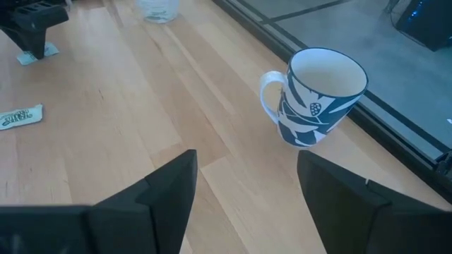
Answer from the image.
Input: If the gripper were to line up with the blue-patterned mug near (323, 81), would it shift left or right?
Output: right
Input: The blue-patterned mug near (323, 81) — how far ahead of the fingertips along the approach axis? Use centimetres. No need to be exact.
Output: around 20 centimetres
